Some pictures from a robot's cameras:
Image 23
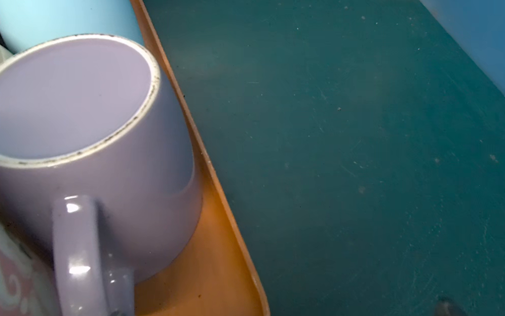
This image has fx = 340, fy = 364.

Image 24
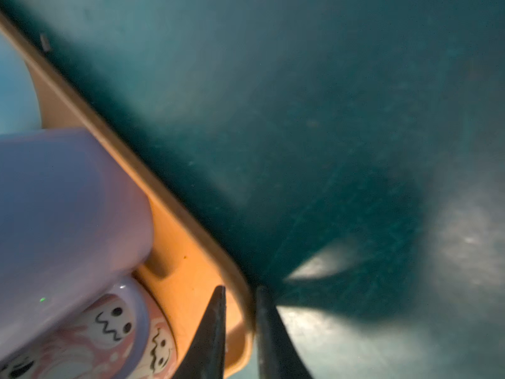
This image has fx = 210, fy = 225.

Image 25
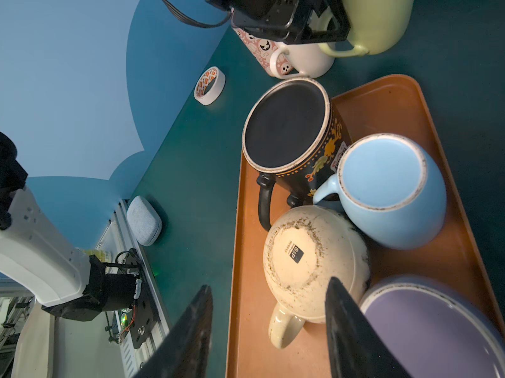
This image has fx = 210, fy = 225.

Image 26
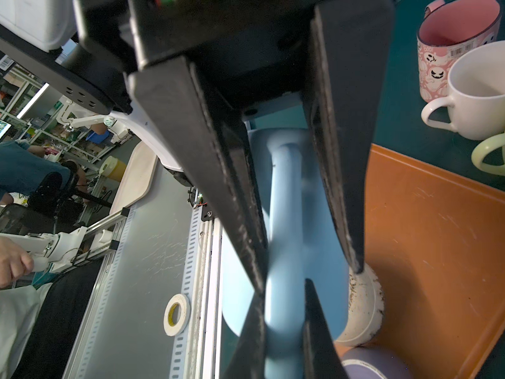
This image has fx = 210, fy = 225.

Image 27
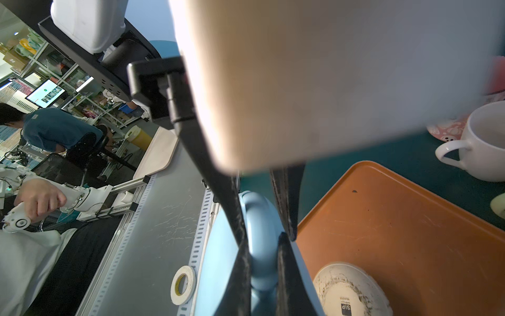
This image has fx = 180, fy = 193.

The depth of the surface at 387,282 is 11 in.
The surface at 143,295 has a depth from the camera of 19 in.
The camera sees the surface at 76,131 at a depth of 78 in.
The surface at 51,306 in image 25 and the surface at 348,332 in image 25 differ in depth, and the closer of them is the surface at 348,332 in image 25.
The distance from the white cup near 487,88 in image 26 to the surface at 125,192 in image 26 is 44 in.
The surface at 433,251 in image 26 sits 11 in from the camera.
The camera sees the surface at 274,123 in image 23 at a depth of 10 in.
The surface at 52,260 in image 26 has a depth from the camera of 37 in.
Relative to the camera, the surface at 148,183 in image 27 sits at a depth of 32 in.
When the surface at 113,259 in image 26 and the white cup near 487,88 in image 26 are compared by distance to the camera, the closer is the white cup near 487,88 in image 26.
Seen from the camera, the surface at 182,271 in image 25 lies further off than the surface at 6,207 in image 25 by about 5 in.
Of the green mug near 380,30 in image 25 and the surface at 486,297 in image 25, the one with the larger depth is the green mug near 380,30 in image 25.
